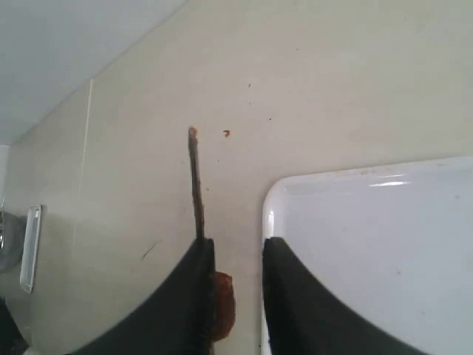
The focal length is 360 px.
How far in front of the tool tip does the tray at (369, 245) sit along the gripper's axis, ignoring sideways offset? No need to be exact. 114mm ahead.
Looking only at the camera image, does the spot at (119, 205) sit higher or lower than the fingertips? In the camera image, the spot at (119, 205) appears higher than the fingertips.
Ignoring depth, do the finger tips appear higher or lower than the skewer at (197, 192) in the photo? In the photo, the finger tips appear lower than the skewer at (197, 192).
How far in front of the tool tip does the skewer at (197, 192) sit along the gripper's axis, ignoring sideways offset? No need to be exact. 294mm ahead.
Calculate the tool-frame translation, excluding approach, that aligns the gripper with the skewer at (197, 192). Shift 43mm to the left and 111mm down.
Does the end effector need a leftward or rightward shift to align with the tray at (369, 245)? Right, as far as I can tell.
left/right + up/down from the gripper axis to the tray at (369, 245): You'd move 92mm to the right and 67mm down.
